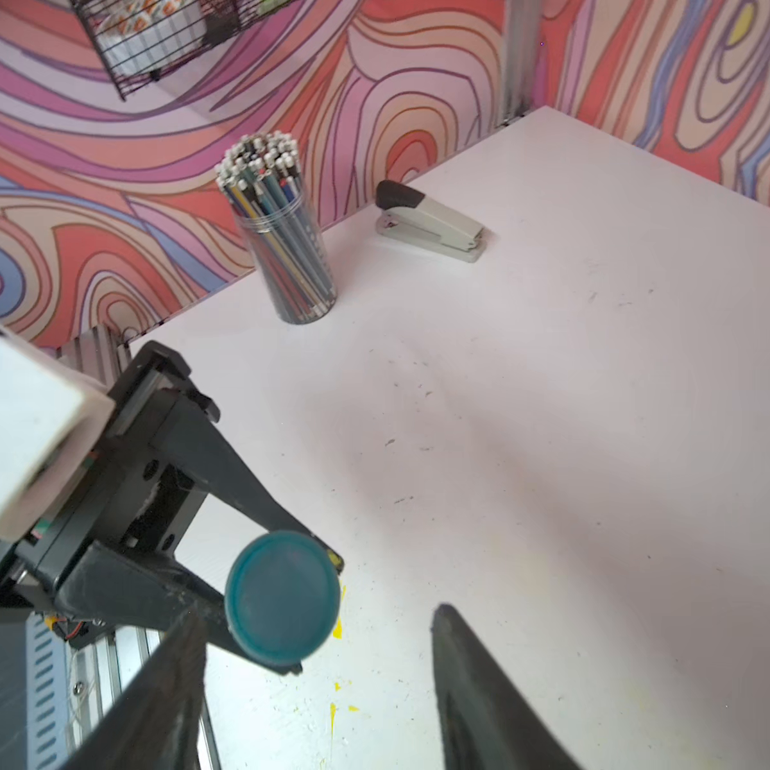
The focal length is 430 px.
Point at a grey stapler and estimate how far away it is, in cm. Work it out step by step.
Location: (416, 220)
Endpoints: (377, 204), (485, 239)
Span in pixels = sqrt((485 - 377)^2 + (239 - 204)^2) = 114 px
Real span ≈ 14.4 cm
Depth = focal length * real span / span in pixels = 430 * 14.4 / 114 = 54.3 cm
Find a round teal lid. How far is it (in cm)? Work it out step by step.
Location: (284, 597)
Endpoints: (224, 598), (339, 598)
Span in pixels = 339 - 224 = 115 px
Real span ≈ 3.3 cm
Depth = focal length * real span / span in pixels = 430 * 3.3 / 115 = 12.3 cm
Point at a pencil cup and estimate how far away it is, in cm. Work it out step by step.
Location: (284, 236)
Endpoints: (260, 272), (323, 253)
Span in pixels = sqrt((323 - 260)^2 + (272 - 253)^2) = 66 px
Real span ≈ 7.5 cm
Depth = focal length * real span / span in pixels = 430 * 7.5 / 66 = 48.9 cm
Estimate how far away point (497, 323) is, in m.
0.463
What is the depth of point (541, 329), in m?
0.445
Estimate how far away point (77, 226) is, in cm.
56.3
